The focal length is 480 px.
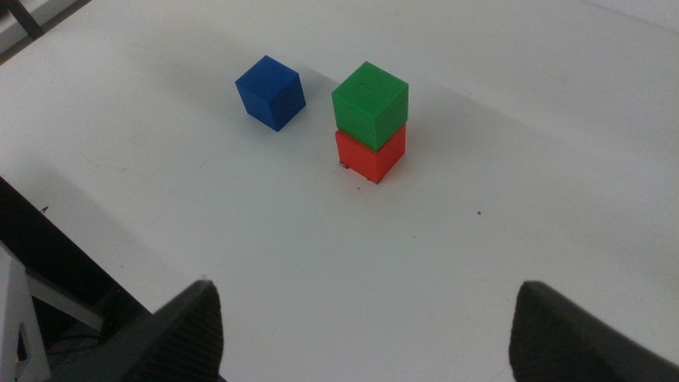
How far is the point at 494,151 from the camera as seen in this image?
1.632 ft

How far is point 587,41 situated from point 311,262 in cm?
42.8

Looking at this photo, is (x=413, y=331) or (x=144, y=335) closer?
(x=144, y=335)

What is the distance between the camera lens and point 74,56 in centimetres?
62.5

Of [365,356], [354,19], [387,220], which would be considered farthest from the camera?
[354,19]

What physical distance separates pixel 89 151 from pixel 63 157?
0.029 meters

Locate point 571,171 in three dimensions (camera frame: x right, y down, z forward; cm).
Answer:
(23.7, -2.2, 47.8)

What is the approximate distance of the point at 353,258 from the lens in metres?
0.442

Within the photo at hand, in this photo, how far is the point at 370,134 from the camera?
425 mm

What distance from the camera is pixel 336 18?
2.068 ft

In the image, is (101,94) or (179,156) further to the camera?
(101,94)

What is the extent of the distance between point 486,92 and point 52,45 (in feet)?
1.841

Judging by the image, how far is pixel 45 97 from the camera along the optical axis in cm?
58.9

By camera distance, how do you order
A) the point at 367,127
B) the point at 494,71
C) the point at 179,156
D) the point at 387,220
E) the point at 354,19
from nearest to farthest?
the point at 367,127 → the point at 387,220 → the point at 179,156 → the point at 494,71 → the point at 354,19

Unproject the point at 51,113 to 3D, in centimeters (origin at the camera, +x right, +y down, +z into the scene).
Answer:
(-33.4, -9.6, 57.3)

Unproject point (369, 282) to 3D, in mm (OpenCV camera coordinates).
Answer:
(33, 80, 428)

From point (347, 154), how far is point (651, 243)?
28.8 cm

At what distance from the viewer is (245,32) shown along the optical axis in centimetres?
62.7

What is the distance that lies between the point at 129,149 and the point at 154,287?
0.573ft

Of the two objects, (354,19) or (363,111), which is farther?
(354,19)

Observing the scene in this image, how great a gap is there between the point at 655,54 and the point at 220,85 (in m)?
0.511

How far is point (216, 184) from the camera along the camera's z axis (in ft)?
1.637

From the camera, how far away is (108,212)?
1.609 feet
